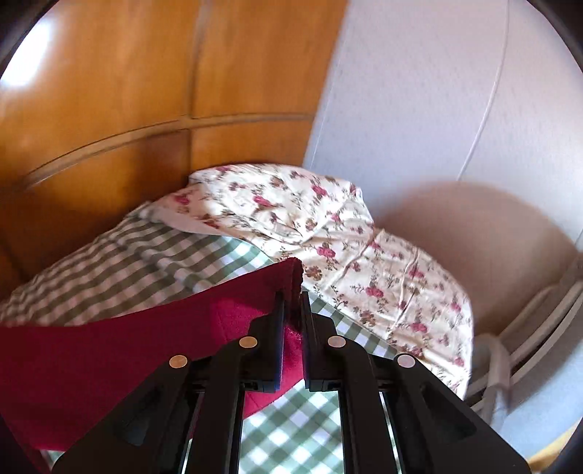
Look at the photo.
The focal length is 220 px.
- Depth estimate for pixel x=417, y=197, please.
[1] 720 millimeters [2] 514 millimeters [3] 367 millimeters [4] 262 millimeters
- [2] 514 millimeters
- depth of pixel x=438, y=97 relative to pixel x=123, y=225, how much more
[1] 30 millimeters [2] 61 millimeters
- [2] 61 millimeters
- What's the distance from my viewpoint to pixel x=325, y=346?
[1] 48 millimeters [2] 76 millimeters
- [2] 76 millimeters
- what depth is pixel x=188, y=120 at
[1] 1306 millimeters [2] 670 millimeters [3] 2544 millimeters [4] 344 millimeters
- [4] 344 millimeters
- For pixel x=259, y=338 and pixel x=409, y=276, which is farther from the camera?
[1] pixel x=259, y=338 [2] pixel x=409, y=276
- [2] pixel x=409, y=276
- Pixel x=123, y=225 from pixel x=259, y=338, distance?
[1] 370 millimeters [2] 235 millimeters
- [1] 370 millimeters
